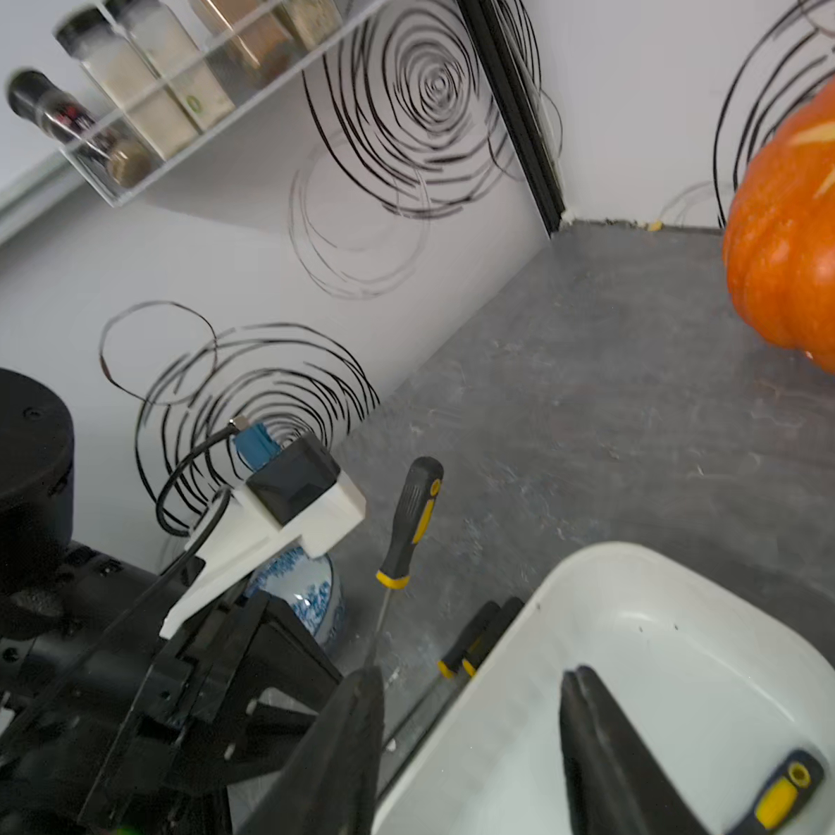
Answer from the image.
How far forward of the tool tip is the white rounded plastic storage box seen at 730,694, along the tool axis?
[A] 19.2 centimetres
[B] 11.4 centimetres
B

how do i move the hand so it points straight at the white rounded plastic storage box seen at 730,694, left/right and up/down
[A] 14.7 centimetres right / 16.2 centimetres up
[B] 14.7 centimetres right / 16.2 centimetres down
[C] 14.7 centimetres left / 16.2 centimetres up
[D] 14.7 centimetres left / 16.2 centimetres down
B

